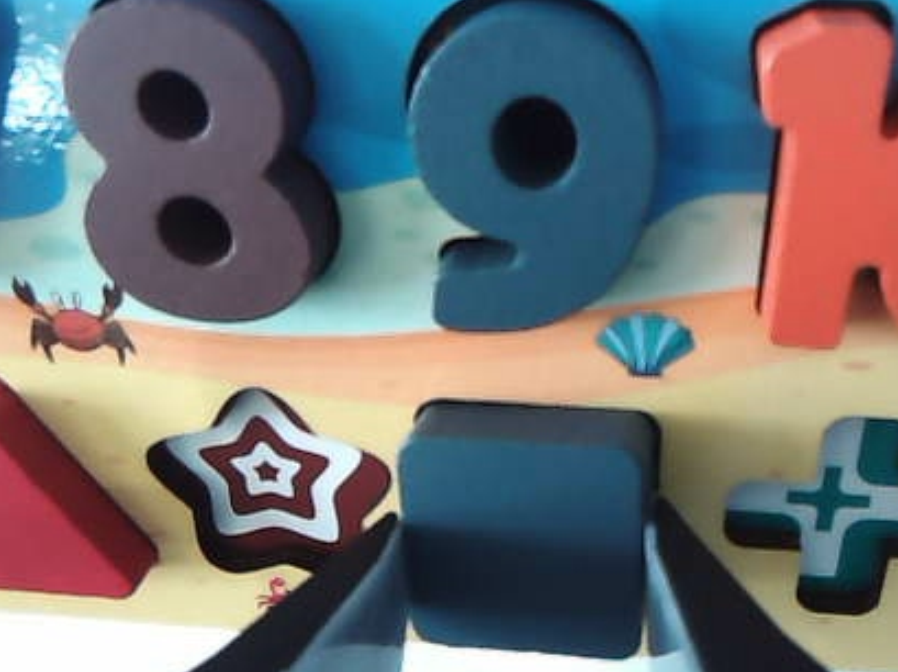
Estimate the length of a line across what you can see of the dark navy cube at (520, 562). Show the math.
Real span ≈ 3.1 cm
Endpoints: (513, 651), (533, 404)
Span in the image = √((533 - 513)² + (651 - 404)²) = 248 px
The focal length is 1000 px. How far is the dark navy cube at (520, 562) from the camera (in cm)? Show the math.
Distance = focal length · real span / span in the image = 1000 · 3.1 / 248 = 12.5 cm
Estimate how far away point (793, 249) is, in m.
0.113
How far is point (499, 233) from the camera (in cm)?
11.5
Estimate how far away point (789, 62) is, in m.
0.103
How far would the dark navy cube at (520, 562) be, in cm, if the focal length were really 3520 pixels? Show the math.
Distance = focal length · real span / span in the image = 3520 · 3.1 / 248 = 44.0 cm
